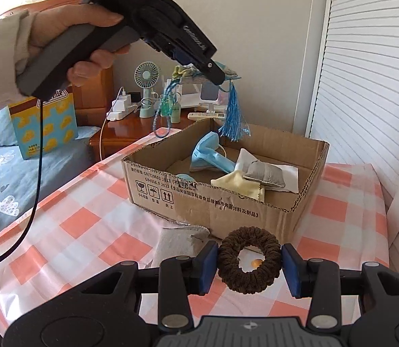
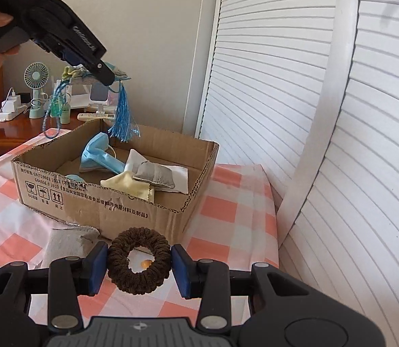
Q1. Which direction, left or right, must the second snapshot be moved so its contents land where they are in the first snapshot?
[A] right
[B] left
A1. [A] right

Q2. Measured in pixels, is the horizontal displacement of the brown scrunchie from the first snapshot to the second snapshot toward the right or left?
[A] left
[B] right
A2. [A] left

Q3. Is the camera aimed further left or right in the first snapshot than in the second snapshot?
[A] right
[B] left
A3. [B] left

